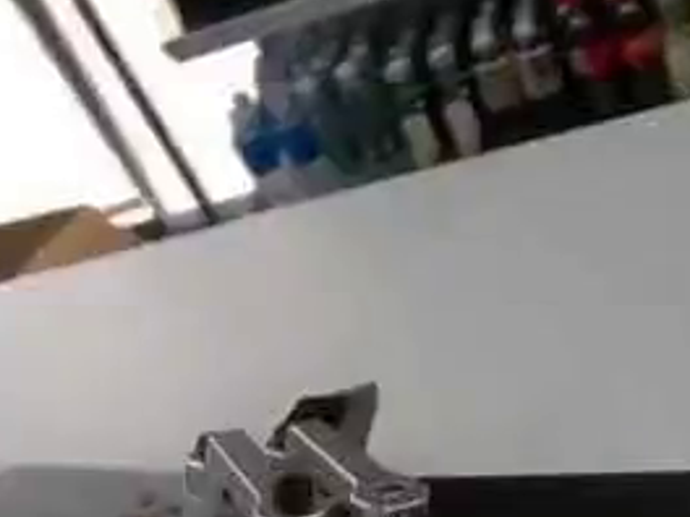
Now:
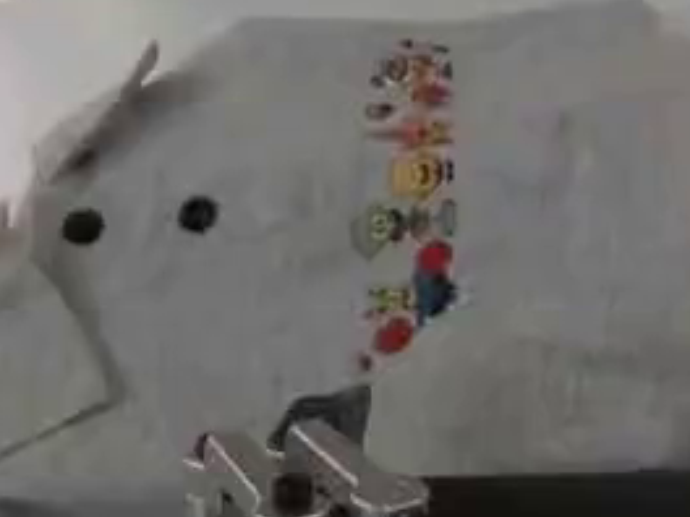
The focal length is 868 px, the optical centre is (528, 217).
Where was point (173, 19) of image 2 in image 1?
[383, 262]
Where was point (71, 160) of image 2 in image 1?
hidden
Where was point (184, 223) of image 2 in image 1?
out of view
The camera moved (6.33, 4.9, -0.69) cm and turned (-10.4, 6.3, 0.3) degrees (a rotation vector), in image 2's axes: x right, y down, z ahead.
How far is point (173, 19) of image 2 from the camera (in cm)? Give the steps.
Same point in image 1: (383, 262)
Lens distortion: small
With the camera's turn undone = (383, 262) rotated by (10.4, -6.3, -0.3) degrees = (281, 104)
Shift in x = 281 - 173 = 108 px
Pixels from centre = 281 - 528 = -247 px
Depth = (focal length · move right - pixels from centre · move ahead) / shift = (868 · 6.33 - (-247) · (-0.69)) / 108 = (5494.44 - 170.43) / 108 = 5324.01 / 108 = 49.3 cm
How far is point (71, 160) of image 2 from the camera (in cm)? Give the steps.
Same point in image 1: hidden, so can't triangulate
Estimated depth ≈ 31.7 cm
